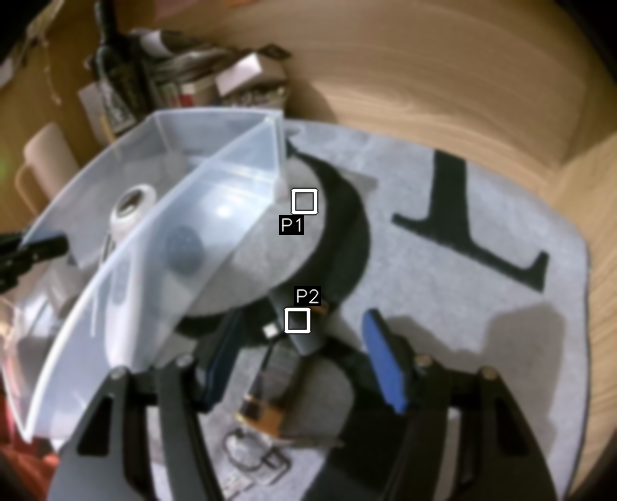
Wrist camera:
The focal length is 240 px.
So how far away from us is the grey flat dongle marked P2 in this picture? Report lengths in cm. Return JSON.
{"answer_cm": 12.5}

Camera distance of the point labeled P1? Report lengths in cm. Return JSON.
{"answer_cm": 19.5}

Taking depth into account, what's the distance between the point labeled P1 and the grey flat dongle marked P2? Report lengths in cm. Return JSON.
{"answer_cm": 10.6}

